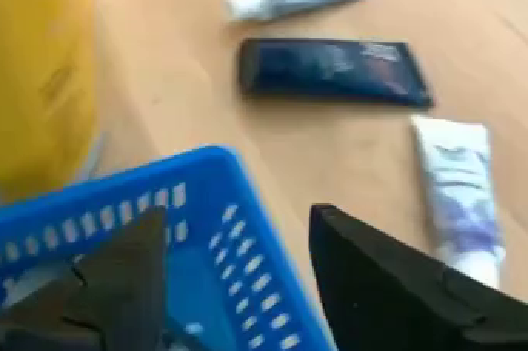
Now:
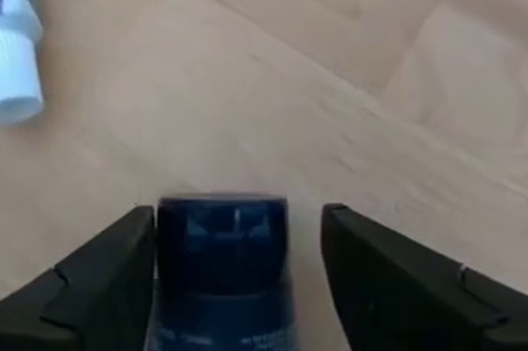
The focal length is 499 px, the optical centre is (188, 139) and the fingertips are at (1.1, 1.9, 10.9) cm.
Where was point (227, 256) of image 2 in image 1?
out of view
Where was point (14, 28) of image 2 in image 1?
[499, 266]
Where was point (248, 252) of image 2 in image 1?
out of view
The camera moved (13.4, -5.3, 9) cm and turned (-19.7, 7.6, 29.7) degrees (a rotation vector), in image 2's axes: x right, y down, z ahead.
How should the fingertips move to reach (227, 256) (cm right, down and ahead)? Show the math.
Match in image 1: out of view, so can't triangulate
Depth by eye ≈ 9.8 cm
Right of the camera = (x - centre x) * depth / focal length = (227 - 188) * 9.8 / 499 = 0.8 cm
Down from the camera = (y - centre y) * depth / focal length = (256 - 139) * 9.8 / 499 = 2.3 cm
From the fingertips = (right, down, depth) - fingertips = (0.8, 2.3, 9.8) - (1.1, 1.9, 10.9) = (-0.3, 0.4, -1.1) cm
If I closed now, would that point be between the fingertips? yes
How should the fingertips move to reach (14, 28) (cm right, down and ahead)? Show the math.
Match in image 1: (499, 266)
Lens distortion: small
Without the rotation = (499, 266) rotated by (19.7, -7.6, -29.7) degrees = (400, -50)
Disparity in x = 400 - 14 = 386 px
Pixels from centre = 400 - 188 = 212 px
Depth = (focal length * move right - pixels from centre * move ahead) / disparity = (499 * 13.4 - 212 * 9) / 386 = (6686.6 - 1908) / 386 = 4778.6 / 386 = 12.4 cm
Right of the camera = (x - centre x) * depth / focal length = (14 - 188) * 12.4 / 499 = -4.3 cm
Down from the camera = (y - centre y) * depth / focal length = (28 - 139) * 12.4 / 499 = -2.8 cm
From the fingertips = (right, down, depth) - fingertips = (-4.3, -2.8, 12.4) - (1.1, 1.9, 10.9) = (-5.4, -4.7, 1.5) cm
If I closed now, would that point be between the fingertips? no
